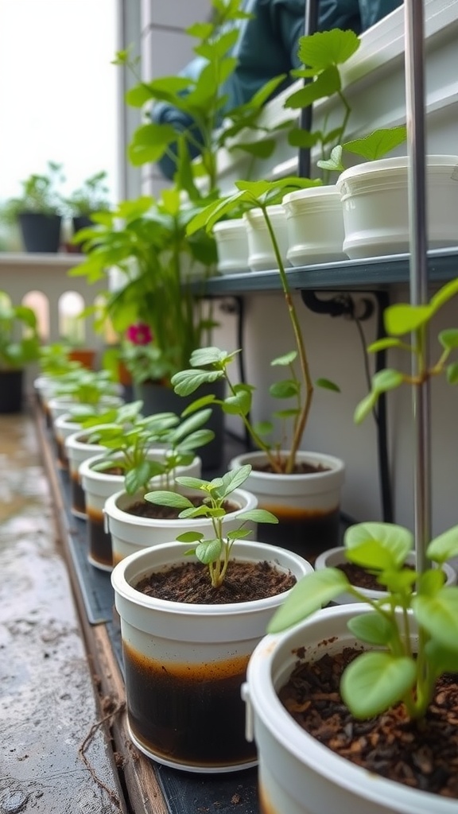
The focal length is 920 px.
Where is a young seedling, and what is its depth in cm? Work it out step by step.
Pixel: (217, 517)
Opposite edges: (199, 478), (222, 582)
Size in the image = sqrt((222 - 199)^2 + (582 - 478)^2) = 107 px
Physical size: about 7.9 cm
Depth = focal length * physical size / size in the image = 920 * 7.9 / 107 = 67.9 cm
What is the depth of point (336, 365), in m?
1.116
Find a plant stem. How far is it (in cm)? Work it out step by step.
Pixel: (298, 346)
Opposite edges: (264, 204), (293, 468)
Size in the image = sqrt((293 - 264)^2 + (468 - 204)^2) = 266 px
Physical size: about 24.6 cm
Depth = focal length * physical size / size in the image = 920 * 24.6 / 266 = 85.1 cm
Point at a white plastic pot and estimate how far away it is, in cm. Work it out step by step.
Pixel: (192, 662)
Opposite edges: (182, 543), (187, 769)
Size in the image = sqrt((187 - 182)^2 + (769 - 543)^2) = 226 px
Physical size: about 15.2 cm
Depth = focal length * physical size / size in the image = 920 * 15.2 / 226 = 61.9 cm
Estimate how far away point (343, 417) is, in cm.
111.1
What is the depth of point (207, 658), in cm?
61.6
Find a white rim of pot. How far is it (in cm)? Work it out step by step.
Pixel: (177, 555)
Opposite edges: (112, 581), (312, 570)
Size in the image = sqrt((312 - 112)^2 + (581 - 570)^2) = 200 px
Physical size: about 14.9 cm
Depth = focal length * physical size / size in the image = 920 * 14.9 / 200 = 68.5 cm
